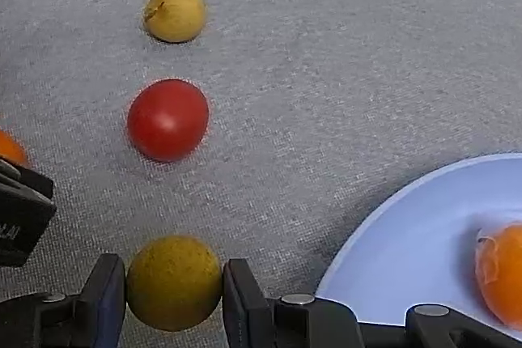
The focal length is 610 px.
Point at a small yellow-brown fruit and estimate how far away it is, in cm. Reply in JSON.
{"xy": [173, 12], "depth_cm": 27.0}
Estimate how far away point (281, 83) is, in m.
0.268
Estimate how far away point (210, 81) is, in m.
0.270
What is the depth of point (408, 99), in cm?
26.1
